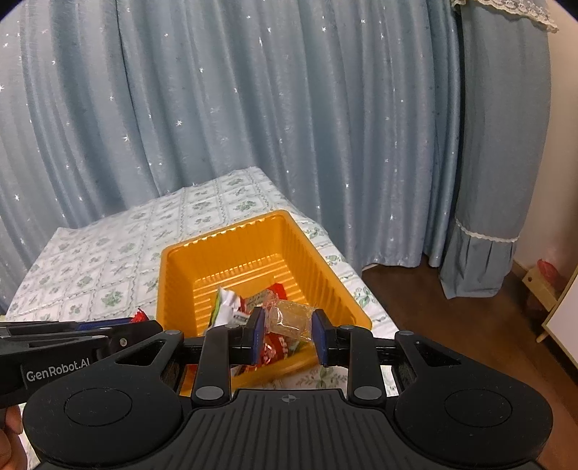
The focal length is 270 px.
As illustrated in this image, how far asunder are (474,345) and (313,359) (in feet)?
3.784

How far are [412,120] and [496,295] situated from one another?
1.004 m

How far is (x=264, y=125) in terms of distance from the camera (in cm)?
84.4

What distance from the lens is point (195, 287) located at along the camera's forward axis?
16.40 inches

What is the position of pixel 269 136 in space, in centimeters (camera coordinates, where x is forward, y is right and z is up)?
(87.6, -6.4, 39.3)

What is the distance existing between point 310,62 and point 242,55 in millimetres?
224

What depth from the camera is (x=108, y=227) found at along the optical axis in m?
0.682

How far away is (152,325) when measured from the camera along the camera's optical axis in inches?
6.36

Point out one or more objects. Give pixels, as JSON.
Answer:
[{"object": "clear-wrapped snack", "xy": [290, 320]}]

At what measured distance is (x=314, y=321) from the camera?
12.4 cm

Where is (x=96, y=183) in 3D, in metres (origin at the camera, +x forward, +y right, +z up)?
(0.755, -0.670, 0.236)

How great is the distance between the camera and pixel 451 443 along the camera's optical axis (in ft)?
0.118

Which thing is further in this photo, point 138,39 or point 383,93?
point 383,93

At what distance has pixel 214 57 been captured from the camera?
2.067ft

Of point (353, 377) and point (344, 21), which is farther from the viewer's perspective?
point (344, 21)

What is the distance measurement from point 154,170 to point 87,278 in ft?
1.390

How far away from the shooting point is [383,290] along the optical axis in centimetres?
132.4

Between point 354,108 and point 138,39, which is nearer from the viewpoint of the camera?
point 138,39
